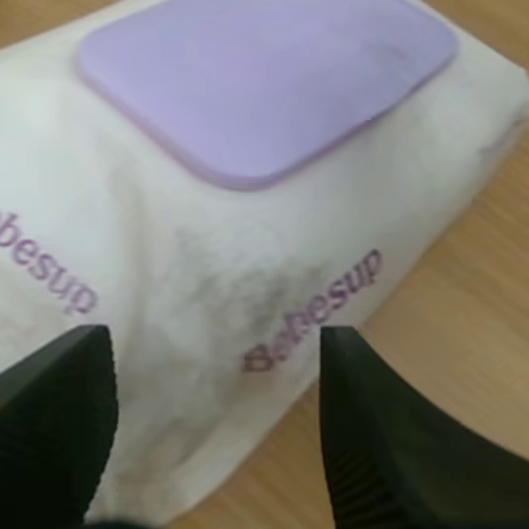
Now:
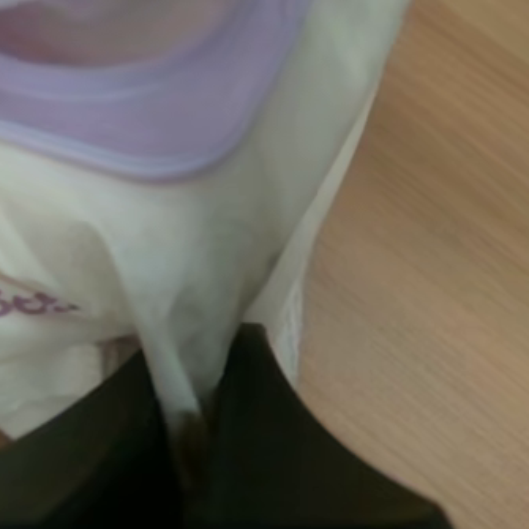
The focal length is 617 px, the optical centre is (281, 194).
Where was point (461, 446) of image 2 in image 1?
hidden
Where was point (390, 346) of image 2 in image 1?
[407, 365]
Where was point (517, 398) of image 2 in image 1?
[514, 416]
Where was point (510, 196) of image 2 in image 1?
[520, 251]
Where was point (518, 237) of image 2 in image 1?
[524, 285]
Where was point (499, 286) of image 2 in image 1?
[504, 325]
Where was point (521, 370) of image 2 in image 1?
[520, 394]
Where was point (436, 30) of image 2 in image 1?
hidden
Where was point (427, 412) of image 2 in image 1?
hidden
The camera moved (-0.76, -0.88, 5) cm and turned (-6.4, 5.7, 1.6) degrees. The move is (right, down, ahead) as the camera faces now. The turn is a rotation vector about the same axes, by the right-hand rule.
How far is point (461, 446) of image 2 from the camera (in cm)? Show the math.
In image 1: hidden, so can't triangulate
Depth by eye: about 16.8 cm
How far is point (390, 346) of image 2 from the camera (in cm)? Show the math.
In image 1: (407, 365)
Lens distortion: small
With the camera's turn undone = (407, 365) rotated by (6.4, -5.7, -1.6) degrees = (345, 288)
Shift in y = 288 - 346 = -58 px
Pixels from centre = 288 - 194 = 94 px
Depth = (focal length * move down - pixels from centre * move ahead) / shift = (617 * (-0.88) - 94 * 5) / (-58) = (-542.96 - 470) / (-58) = -1012.96 / (-58) = 17.5 cm
